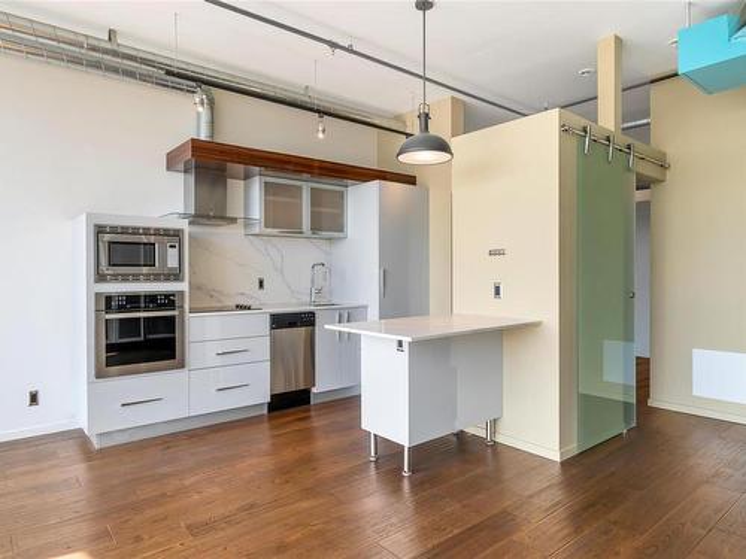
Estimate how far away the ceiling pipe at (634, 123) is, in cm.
516.8
